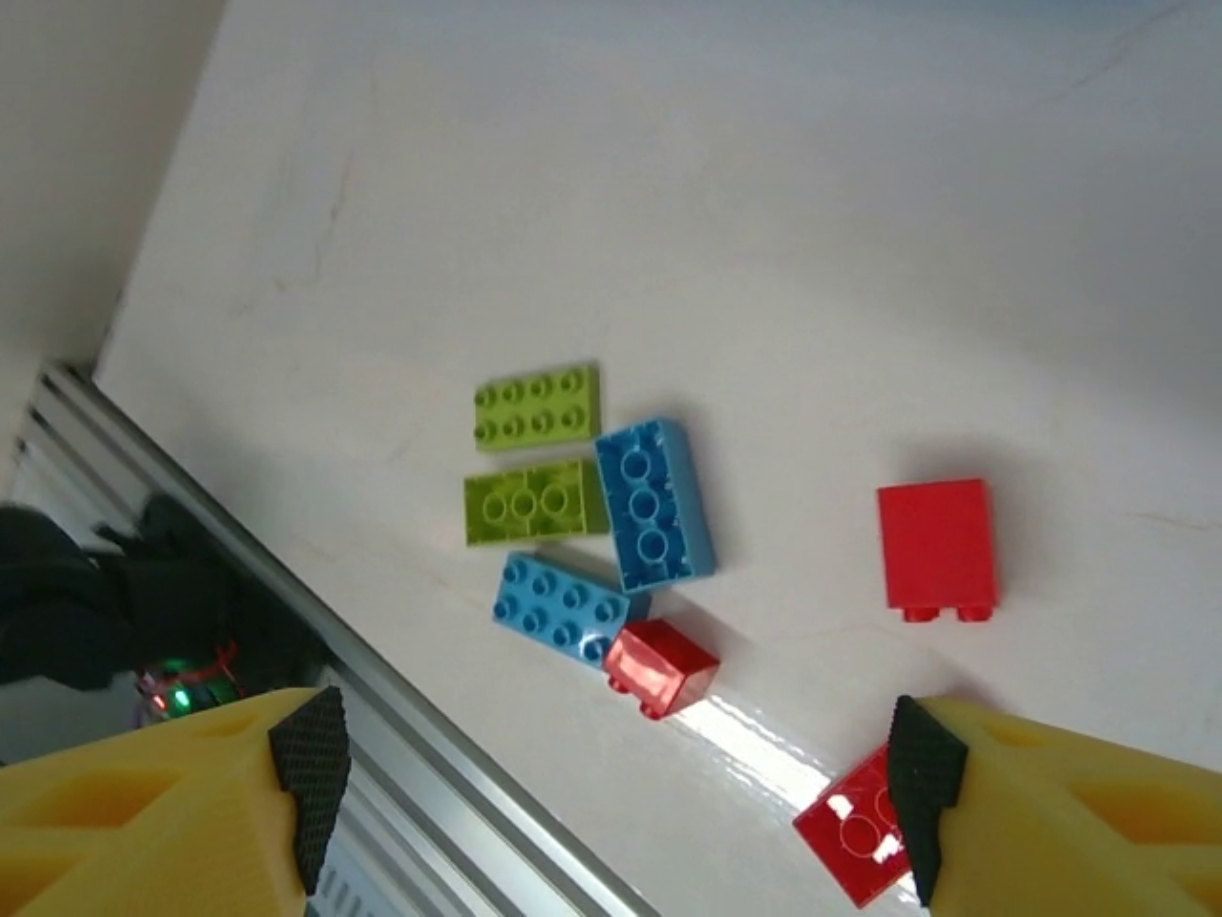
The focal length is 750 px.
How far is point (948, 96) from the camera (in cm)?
27.0
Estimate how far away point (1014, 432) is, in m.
0.248
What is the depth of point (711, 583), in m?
0.298
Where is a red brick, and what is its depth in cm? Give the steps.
Position in the image: (934, 547)
Endpoints: (932, 481), (943, 611)
Apparent size = √((943 − 932)² + (611 − 481)²) = 130 px
True size ≈ 3.9 cm
Depth = focal length × true size / apparent size = 750 × 3.9 / 130 = 22.5 cm
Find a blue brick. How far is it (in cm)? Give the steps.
Position in the image: (657, 505)
Endpoints: (635, 425), (671, 581)
Apparent size = √((671 − 635)² + (581 − 425)²) = 160 px
True size ≈ 6.3 cm
Depth = focal length × true size / apparent size = 750 × 6.3 / 160 = 29.5 cm
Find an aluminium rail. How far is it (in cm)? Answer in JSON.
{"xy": [382, 669], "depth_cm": 38.7}
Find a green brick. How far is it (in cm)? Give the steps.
Position in the image: (537, 405)
Endpoints: (533, 372), (542, 446)
Apparent size = √((542 − 533)² + (446 − 372)²) = 75 px
True size ≈ 3.3 cm
Depth = focal length × true size / apparent size = 750 × 3.3 / 75 = 33.0 cm
